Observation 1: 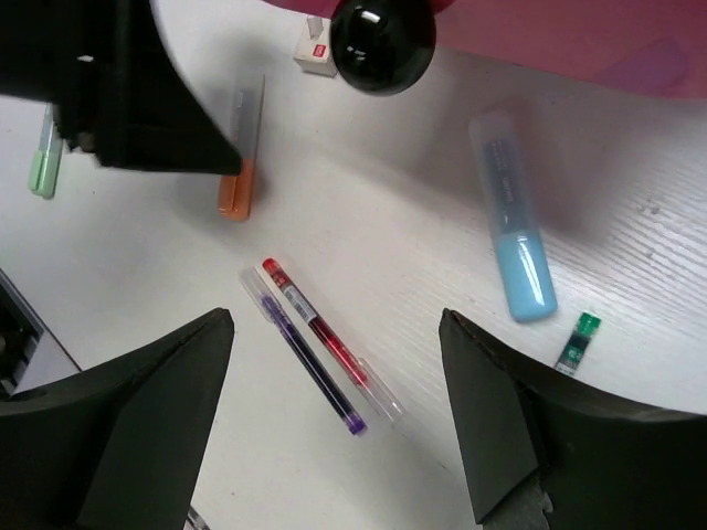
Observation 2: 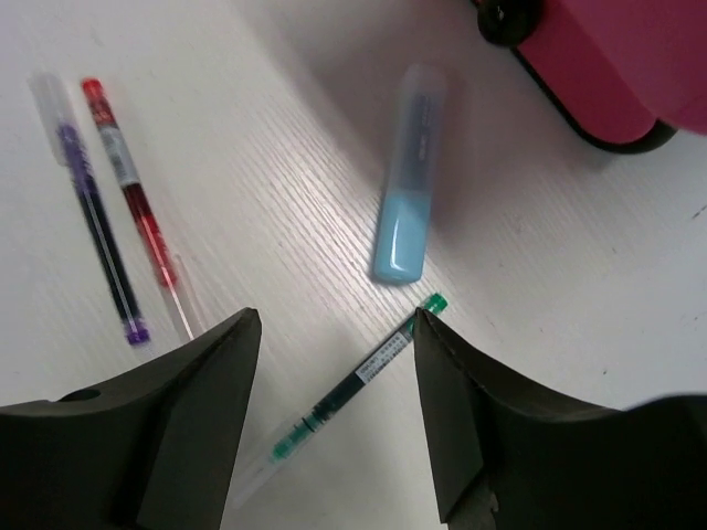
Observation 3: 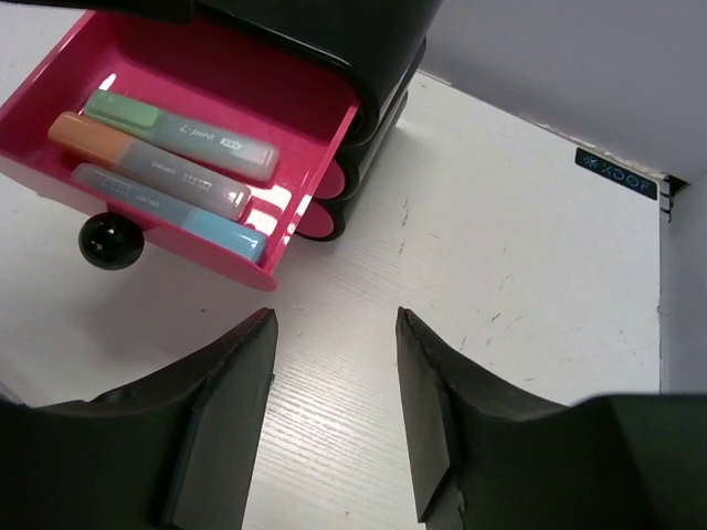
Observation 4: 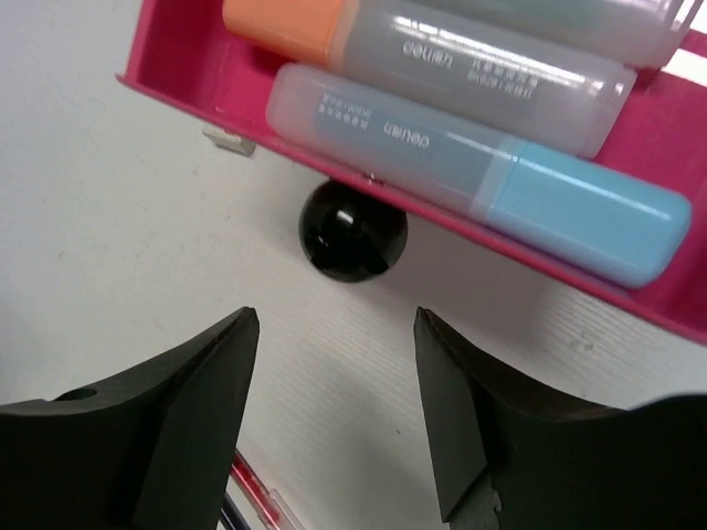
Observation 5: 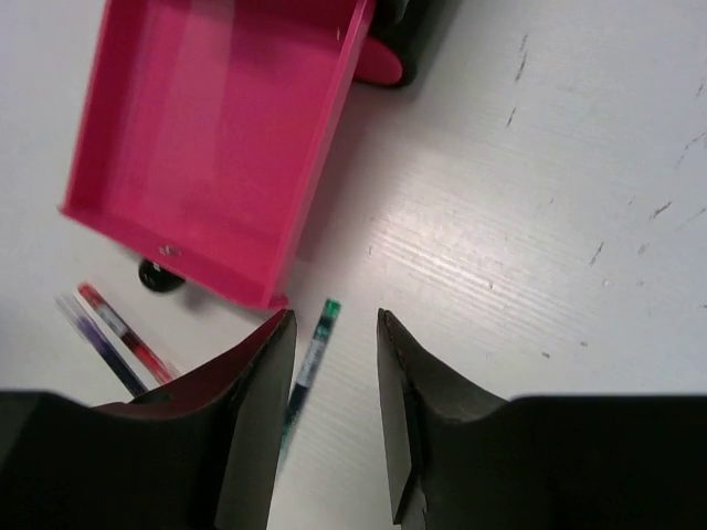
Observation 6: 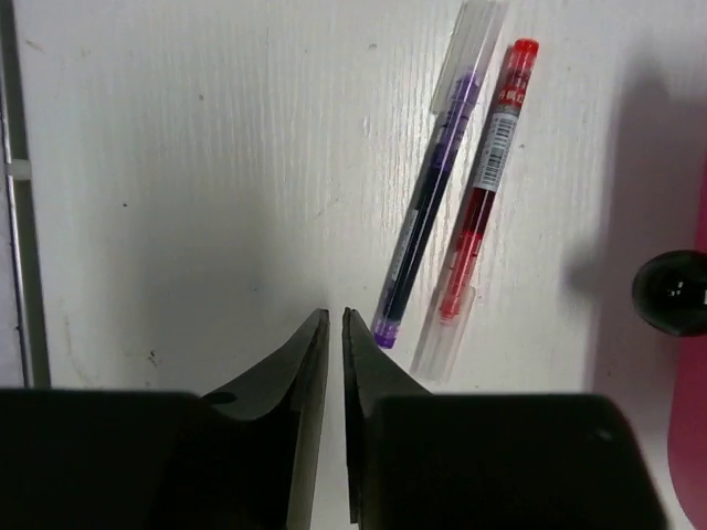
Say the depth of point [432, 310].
~185 mm

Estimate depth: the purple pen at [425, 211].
~173 mm

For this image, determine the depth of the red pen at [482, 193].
~172 mm

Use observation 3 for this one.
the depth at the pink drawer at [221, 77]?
~276 mm

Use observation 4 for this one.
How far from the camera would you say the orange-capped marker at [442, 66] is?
~108 mm

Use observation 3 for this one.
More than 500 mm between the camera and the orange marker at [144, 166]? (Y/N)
N

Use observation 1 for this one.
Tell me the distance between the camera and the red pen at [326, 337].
~284 mm

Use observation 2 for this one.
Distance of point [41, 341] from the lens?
~203 mm

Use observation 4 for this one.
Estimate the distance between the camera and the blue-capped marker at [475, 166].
~104 mm

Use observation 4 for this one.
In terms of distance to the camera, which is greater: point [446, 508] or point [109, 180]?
Point [109, 180]

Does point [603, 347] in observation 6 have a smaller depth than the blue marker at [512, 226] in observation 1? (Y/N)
Y

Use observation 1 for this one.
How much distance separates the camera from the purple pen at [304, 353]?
~292 mm

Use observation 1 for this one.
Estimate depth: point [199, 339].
~118 mm

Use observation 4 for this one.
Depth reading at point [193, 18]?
~137 mm

